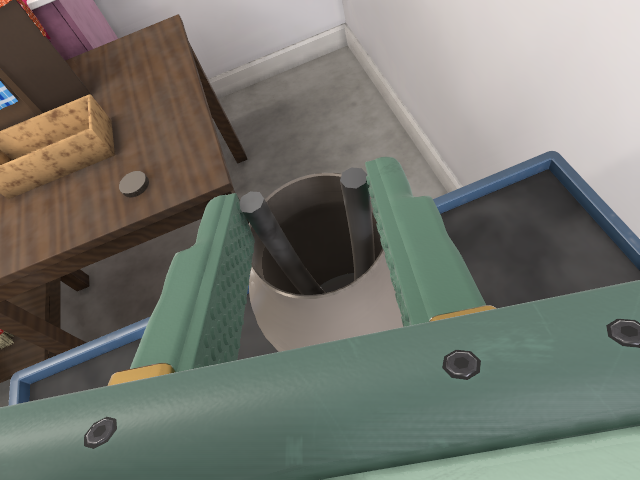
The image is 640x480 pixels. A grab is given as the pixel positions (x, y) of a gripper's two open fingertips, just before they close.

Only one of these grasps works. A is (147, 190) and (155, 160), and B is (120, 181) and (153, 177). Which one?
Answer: B

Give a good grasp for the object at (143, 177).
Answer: [[118, 197], [151, 173]]

